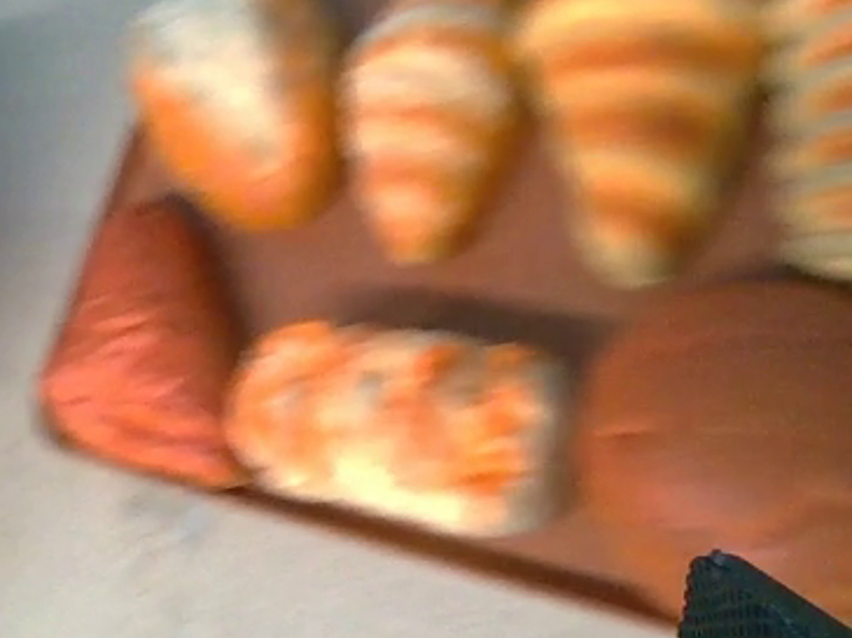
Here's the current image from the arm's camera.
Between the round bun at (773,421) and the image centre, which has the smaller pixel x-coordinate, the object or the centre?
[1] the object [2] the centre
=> 2
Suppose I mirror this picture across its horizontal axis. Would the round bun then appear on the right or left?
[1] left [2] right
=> 2
